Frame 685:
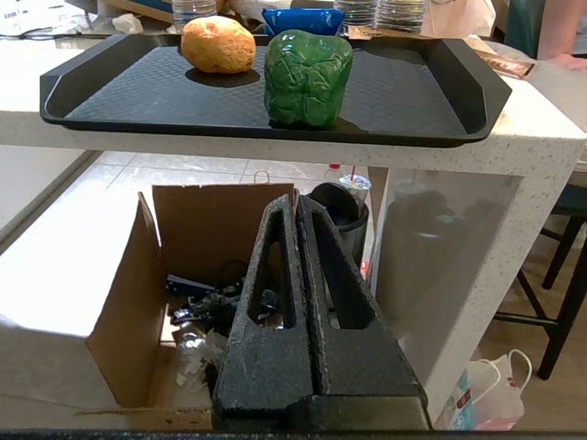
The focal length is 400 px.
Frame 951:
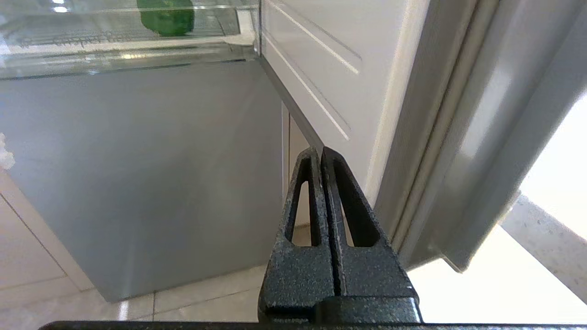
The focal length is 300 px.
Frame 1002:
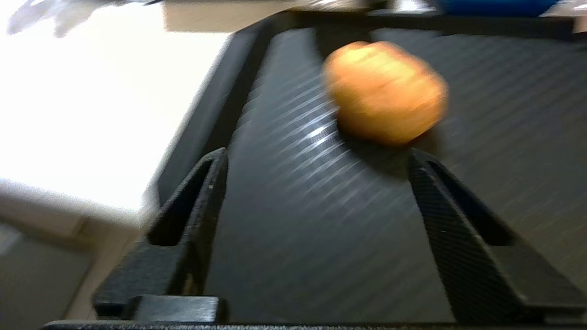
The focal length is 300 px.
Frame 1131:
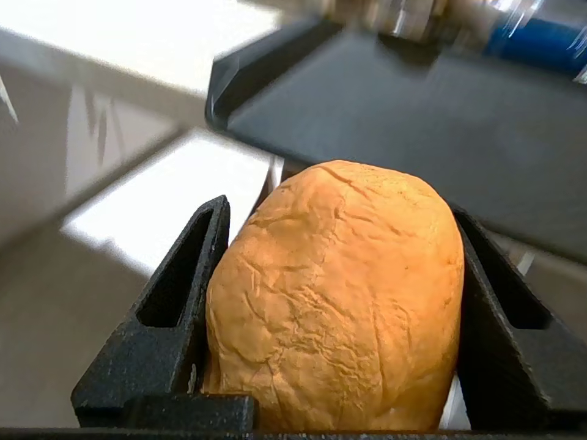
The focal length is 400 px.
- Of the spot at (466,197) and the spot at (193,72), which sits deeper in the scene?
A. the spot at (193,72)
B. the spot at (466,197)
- A
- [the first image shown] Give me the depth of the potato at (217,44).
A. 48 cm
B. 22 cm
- A
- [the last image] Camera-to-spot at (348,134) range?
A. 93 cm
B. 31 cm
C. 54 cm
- B
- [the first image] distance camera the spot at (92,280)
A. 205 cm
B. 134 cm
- B
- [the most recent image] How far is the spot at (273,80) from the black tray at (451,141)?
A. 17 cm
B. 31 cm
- A
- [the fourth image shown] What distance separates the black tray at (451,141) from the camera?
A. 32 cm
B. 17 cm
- A
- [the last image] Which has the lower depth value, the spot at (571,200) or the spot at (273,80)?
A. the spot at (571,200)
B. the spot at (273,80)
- A
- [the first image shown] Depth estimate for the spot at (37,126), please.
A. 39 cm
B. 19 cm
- A
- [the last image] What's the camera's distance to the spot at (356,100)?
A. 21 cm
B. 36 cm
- B
